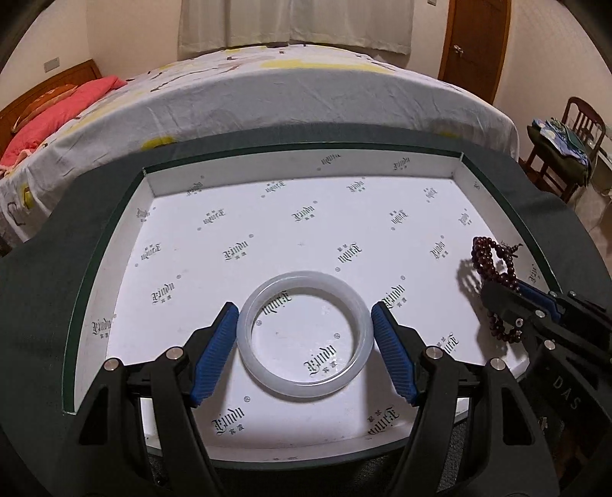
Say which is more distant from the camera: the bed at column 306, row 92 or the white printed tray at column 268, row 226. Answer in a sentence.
I think the bed.
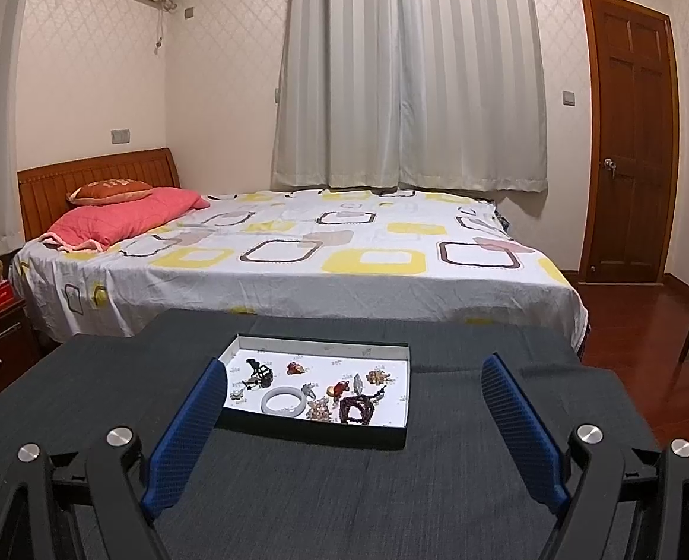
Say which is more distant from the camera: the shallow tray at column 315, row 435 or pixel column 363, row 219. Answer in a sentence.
I think pixel column 363, row 219.
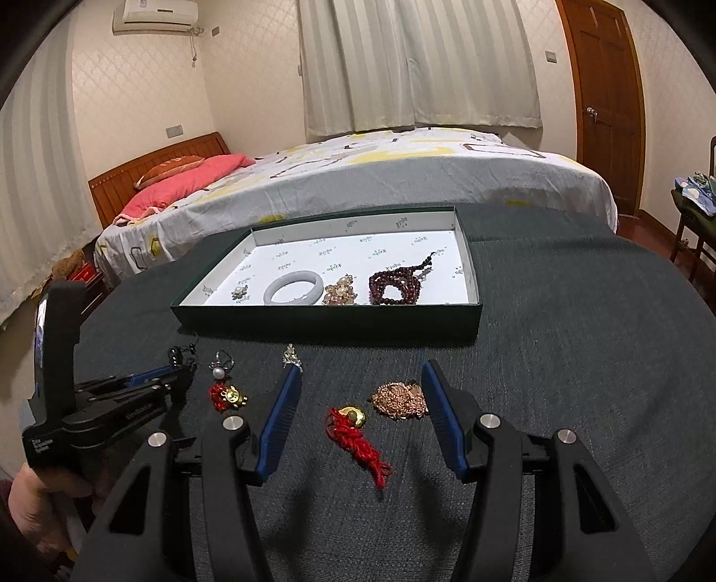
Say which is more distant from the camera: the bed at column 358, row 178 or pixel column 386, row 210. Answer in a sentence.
I think the bed at column 358, row 178.
